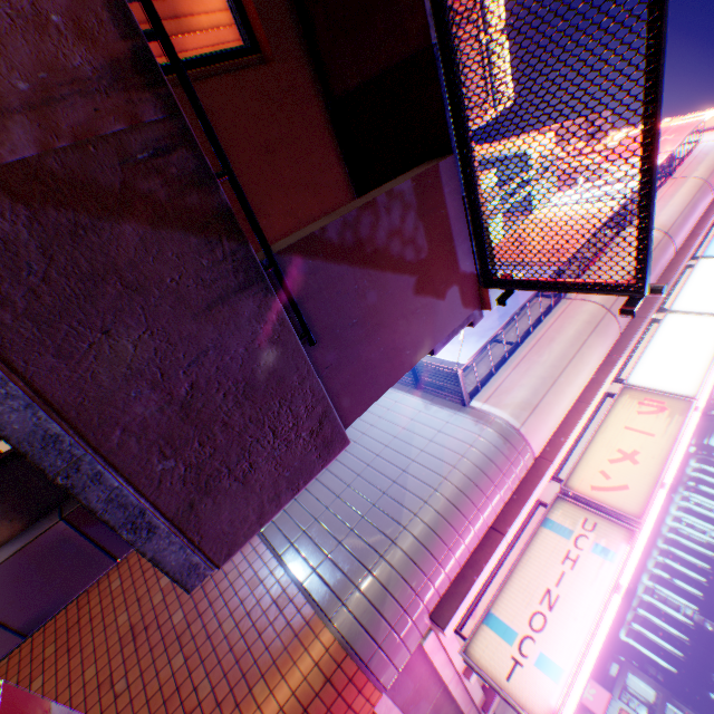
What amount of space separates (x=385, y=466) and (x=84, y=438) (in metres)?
5.93

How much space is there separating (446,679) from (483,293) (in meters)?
6.81

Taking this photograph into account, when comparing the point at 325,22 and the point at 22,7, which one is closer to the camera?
the point at 22,7

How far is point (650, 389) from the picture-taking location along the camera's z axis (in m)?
8.27

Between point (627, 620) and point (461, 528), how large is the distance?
188ft

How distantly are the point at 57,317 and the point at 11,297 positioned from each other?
0.14 m

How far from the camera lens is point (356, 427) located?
318 inches

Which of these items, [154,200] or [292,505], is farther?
[292,505]

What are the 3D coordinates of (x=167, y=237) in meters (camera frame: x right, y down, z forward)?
(-0.81, -0.51, 1.52)

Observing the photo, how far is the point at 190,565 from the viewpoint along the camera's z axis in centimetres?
190

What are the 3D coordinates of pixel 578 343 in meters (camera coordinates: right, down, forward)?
(5.04, -0.32, 8.12)

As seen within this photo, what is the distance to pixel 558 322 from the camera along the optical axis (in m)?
8.66

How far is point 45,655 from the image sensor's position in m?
6.08

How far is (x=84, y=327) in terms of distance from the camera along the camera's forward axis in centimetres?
140

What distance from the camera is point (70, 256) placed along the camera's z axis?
1334 mm

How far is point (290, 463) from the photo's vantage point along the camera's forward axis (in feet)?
7.11

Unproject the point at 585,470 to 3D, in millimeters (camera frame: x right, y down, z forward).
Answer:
(4638, 2302, 7258)

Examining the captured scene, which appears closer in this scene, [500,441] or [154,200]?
[154,200]

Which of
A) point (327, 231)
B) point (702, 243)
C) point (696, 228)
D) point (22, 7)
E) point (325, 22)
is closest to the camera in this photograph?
point (22, 7)

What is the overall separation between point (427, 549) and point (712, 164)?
18.0 meters

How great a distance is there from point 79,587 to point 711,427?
8366cm

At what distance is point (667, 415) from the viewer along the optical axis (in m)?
7.61

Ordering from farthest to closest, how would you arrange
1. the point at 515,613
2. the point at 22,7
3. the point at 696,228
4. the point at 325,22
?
the point at 696,228 → the point at 515,613 → the point at 325,22 → the point at 22,7
